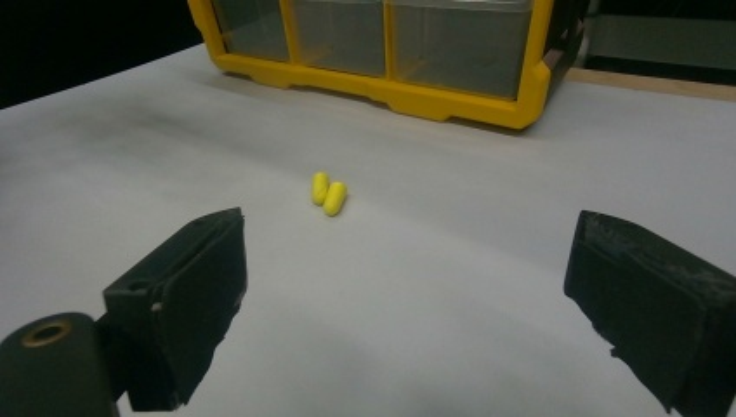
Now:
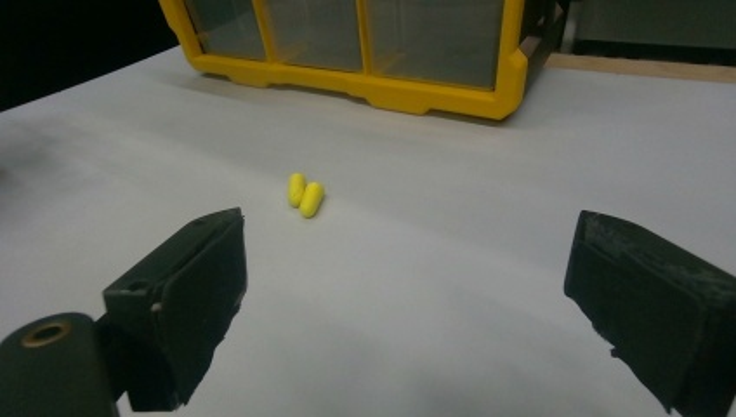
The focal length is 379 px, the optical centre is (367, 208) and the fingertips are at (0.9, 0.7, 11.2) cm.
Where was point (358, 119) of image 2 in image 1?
[379, 123]
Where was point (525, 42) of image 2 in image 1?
[548, 55]
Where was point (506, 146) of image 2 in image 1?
[525, 155]
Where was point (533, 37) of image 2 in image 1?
[556, 50]
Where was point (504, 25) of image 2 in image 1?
[530, 37]
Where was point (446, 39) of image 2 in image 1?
[471, 48]
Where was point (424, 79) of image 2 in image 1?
[446, 86]
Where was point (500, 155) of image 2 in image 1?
[520, 164]
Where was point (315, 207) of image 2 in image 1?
[338, 206]
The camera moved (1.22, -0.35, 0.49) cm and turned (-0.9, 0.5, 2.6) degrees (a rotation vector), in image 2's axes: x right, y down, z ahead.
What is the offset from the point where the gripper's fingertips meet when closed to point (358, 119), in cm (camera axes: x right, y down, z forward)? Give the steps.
In image 1: (379, 123)
Lens distortion: small
With the camera's turn undone = (379, 123) rotated by (0.9, -0.5, -2.6) degrees = (372, 116)
Disparity in x = 372 - 358 = 14 px
Pixels from centre = 372 - 367 = 5 px
Depth = (focal length * move right - pixels from centre * move ahead) / disparity = (379 * 1.22 - 5 * 0.49) / 14 = (462.38 - 2.45) / 14 = 459.93 / 14 = 32.9 cm
Right of the camera = (x - centre x) * depth / focal length = (358 - 367) * 32.9 / 379 = -0.8 cm
Down from the camera = (y - centre y) * depth / focal length = (119 - 208) * 32.9 / 379 = -7.7 cm
From the fingertips = (right, down, depth) - fingertips = (-0.8, -7.7, 32.9) - (0.9, 0.7, 11.2) = (-1.7, -8.4, 21.7) cm
Between the fingers? no
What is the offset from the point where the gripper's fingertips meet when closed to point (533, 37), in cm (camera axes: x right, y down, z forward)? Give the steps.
In image 1: (556, 50)
Lens distortion: small
With the camera's turn undone = (556, 50) rotated by (0.9, -0.5, -2.6) degrees = (546, 35)
Disparity in x = 546 - 533 = 13 px
Pixels from centre = 546 - 367 = 179 px
Depth = (focal length * move right - pixels from centre * move ahead) / disparity = (379 * 1.22 - 179 * 0.49) / 13 = (462.38 - 87.71) / 13 = 374.67 / 13 = 28.8 cm
Right of the camera: about 12.8 cm
Down from the camera: about -13.1 cm
From the fingertips = (right, down, depth) - fingertips = (12.8, -13.1, 28.8) - (0.9, 0.7, 11.2) = (11.9, -13.8, 17.6) cm
Between the fingers? no
